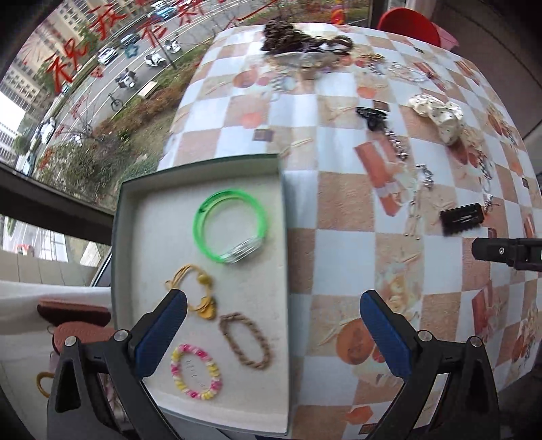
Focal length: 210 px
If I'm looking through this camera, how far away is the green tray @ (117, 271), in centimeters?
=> 20.6 cm.
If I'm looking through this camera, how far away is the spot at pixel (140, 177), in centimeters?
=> 21.7 cm.
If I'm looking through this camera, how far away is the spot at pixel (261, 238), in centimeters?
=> 20.8 cm.
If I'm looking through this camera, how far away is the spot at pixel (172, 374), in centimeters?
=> 19.3 cm.
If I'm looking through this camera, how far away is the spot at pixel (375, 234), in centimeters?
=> 20.2 cm.
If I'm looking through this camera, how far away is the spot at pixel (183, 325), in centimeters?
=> 20.5 cm.
